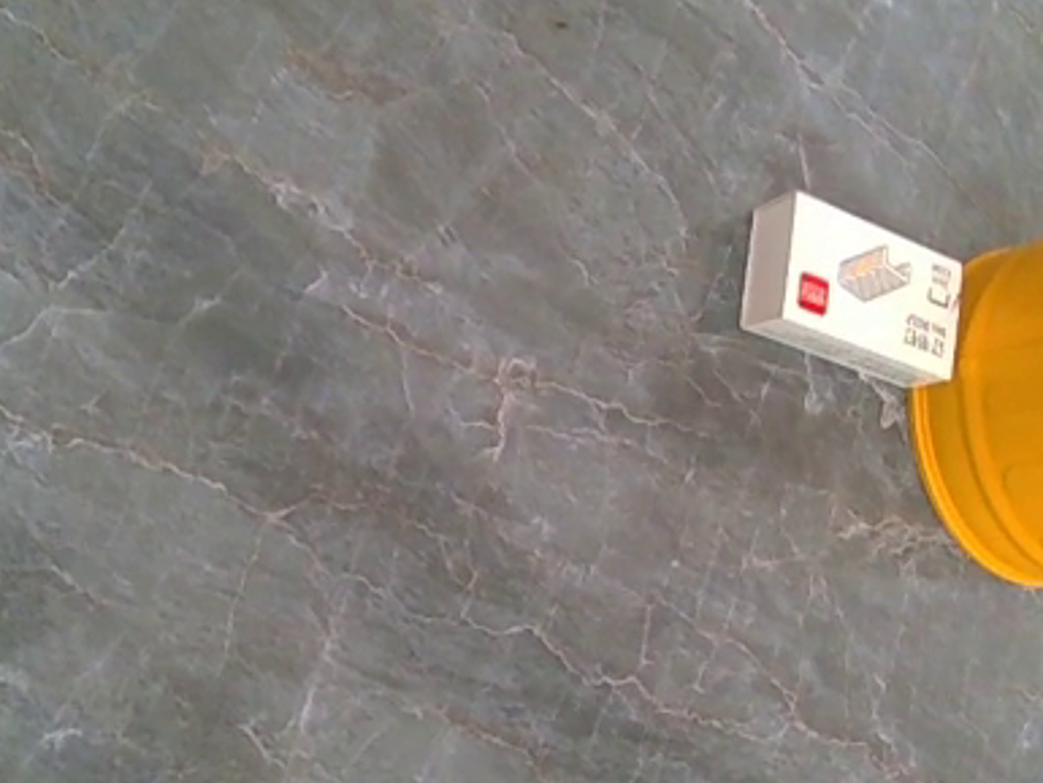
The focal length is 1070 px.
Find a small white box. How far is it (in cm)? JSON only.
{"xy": [841, 291], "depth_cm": 24.3}
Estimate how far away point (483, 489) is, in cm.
21.7
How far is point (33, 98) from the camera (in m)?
0.185
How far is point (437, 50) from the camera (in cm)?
21.9
